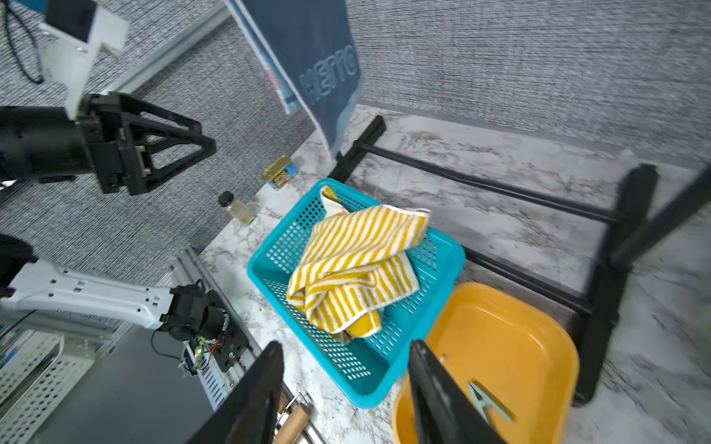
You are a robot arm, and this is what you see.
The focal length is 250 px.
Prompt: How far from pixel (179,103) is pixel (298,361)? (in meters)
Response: 0.652 meters

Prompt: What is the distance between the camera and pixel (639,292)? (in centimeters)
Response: 36.6 centimeters

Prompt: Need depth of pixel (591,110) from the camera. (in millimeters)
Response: 471 millimeters

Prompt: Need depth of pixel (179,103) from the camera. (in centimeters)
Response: 64.1 centimeters

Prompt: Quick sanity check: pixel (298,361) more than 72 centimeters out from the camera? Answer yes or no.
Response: no

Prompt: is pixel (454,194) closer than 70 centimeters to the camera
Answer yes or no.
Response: yes

